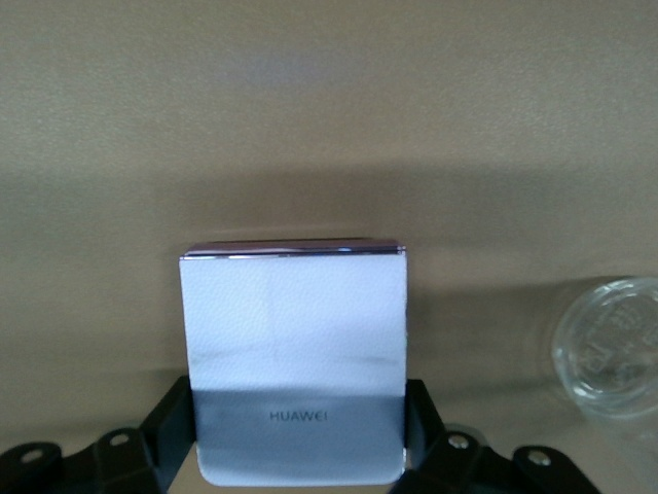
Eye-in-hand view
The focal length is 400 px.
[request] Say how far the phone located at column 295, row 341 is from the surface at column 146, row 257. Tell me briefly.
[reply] Around 2.5 in, point to point.
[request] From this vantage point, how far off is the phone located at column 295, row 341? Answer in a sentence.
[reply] Its depth is about 5.1 in.
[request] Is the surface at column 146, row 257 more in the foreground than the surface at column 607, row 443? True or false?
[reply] true
